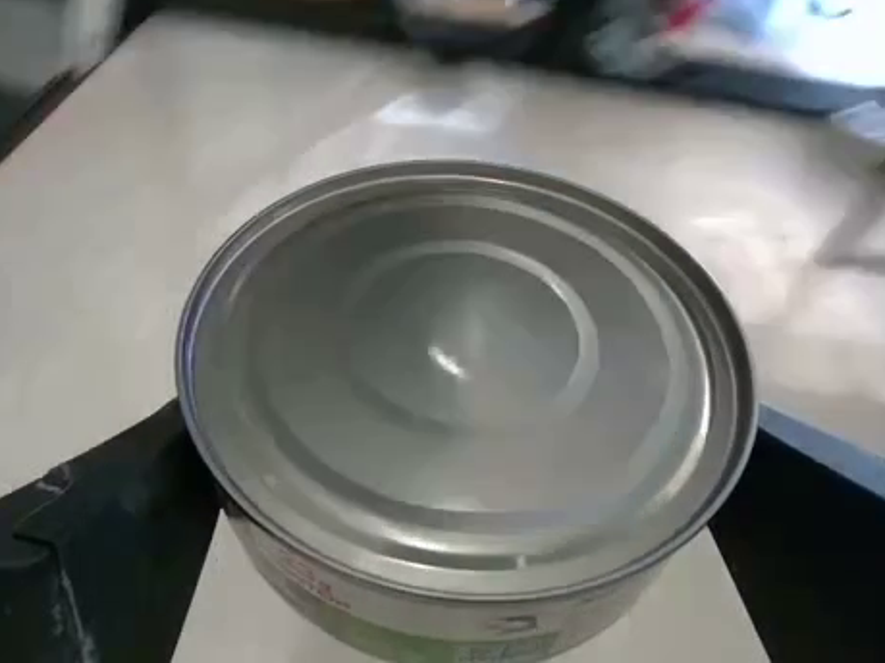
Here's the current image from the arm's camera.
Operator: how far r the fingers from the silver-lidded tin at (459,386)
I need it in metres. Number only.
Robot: 0.020
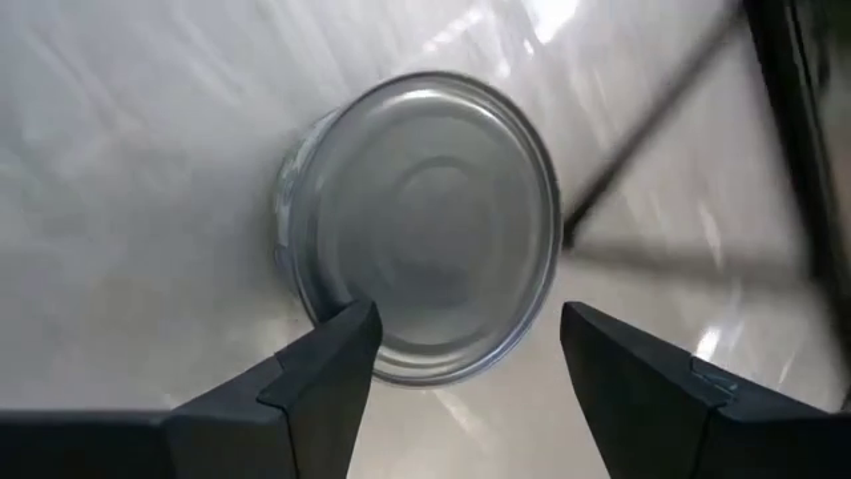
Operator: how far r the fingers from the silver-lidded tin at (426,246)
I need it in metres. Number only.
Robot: 0.021
